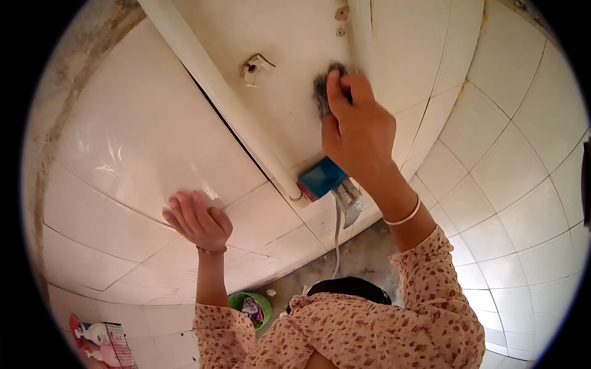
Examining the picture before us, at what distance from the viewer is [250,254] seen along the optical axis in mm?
588

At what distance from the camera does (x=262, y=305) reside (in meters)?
1.093

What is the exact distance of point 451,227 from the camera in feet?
2.417

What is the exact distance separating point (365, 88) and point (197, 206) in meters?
0.272

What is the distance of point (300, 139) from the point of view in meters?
0.275

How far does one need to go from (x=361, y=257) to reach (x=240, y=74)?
142.1cm

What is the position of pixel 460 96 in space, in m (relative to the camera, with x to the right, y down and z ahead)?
(0.475, -0.277, 0.402)

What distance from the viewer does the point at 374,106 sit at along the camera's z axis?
0.576ft

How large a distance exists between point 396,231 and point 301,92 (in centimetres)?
25.1

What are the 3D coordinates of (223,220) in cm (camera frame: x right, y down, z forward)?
(-14.8, 6.2, 30.6)

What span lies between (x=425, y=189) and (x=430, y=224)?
731 millimetres

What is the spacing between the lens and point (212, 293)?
0.294 metres

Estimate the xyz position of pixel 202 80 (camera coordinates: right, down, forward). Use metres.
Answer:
(-0.088, -0.086, 0.121)

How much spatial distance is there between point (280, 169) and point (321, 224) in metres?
0.427

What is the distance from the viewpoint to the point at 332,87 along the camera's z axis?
0.640 ft

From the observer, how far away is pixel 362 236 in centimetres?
139.3

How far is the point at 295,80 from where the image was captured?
0.189 m
